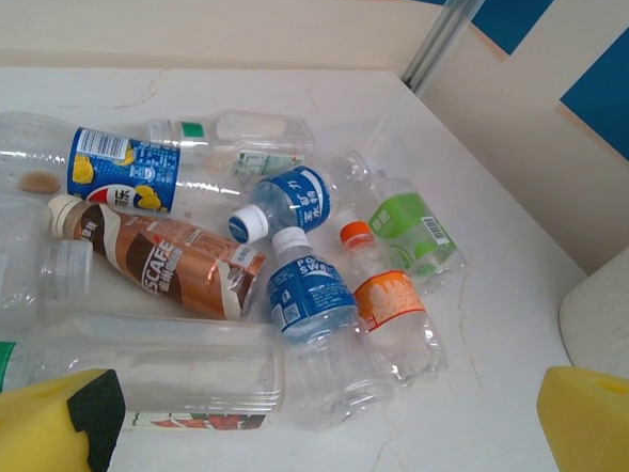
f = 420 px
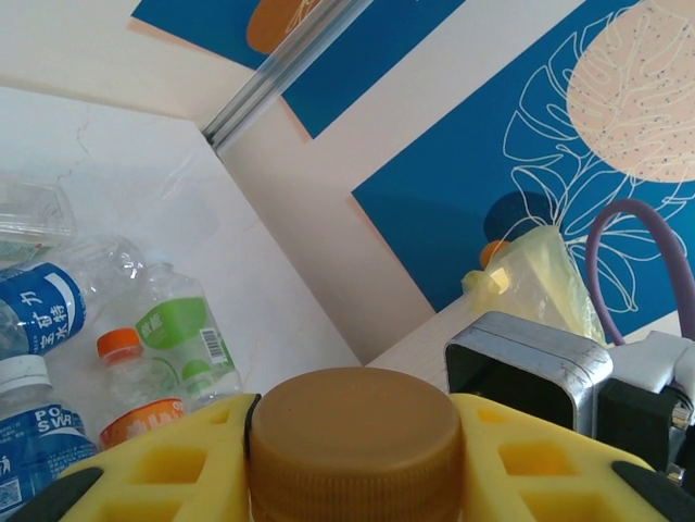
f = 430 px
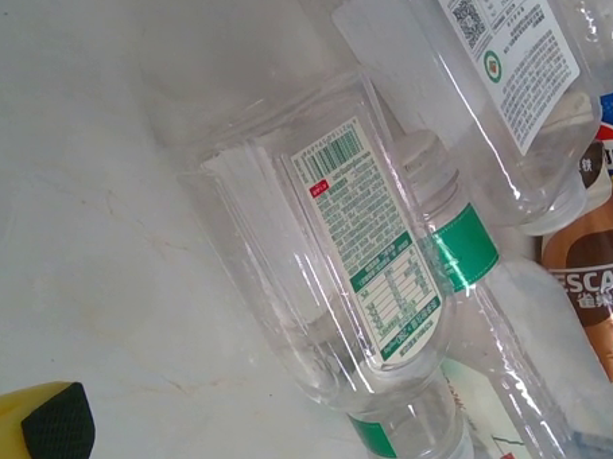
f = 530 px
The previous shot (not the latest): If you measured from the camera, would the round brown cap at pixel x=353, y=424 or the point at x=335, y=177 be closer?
Of the two, the round brown cap at pixel x=353, y=424 and the point at x=335, y=177, the one nearest the camera is the round brown cap at pixel x=353, y=424.
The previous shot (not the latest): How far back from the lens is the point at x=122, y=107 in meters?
From the lens, the point at x=122, y=107 is about 0.575 m away.
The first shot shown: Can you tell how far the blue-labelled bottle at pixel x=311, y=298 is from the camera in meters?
The blue-labelled bottle at pixel x=311, y=298 has a depth from the camera of 0.310 m.
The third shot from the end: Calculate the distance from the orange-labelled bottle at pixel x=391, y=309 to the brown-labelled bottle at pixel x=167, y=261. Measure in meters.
The brown-labelled bottle at pixel x=167, y=261 lies at a distance from the orange-labelled bottle at pixel x=391, y=309 of about 0.176 m.
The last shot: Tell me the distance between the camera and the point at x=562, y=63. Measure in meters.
The camera is separated from the point at x=562, y=63 by 0.221 m.
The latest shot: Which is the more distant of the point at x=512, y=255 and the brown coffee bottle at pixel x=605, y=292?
Comparing the brown coffee bottle at pixel x=605, y=292 and the point at x=512, y=255, the more distant object is the brown coffee bottle at pixel x=605, y=292.
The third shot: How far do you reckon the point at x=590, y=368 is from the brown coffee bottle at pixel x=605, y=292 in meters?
Between the point at x=590, y=368 and the brown coffee bottle at pixel x=605, y=292, the distance is 0.057 m.
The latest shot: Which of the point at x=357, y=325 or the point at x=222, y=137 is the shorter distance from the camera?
In the depth comparison of the point at x=357, y=325 and the point at x=222, y=137, the closer one is the point at x=357, y=325.
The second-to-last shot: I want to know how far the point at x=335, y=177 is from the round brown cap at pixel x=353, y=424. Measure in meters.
The round brown cap at pixel x=353, y=424 lies at a distance from the point at x=335, y=177 of about 0.662 m.
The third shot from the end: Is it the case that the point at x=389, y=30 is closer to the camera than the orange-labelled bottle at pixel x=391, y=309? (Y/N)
N
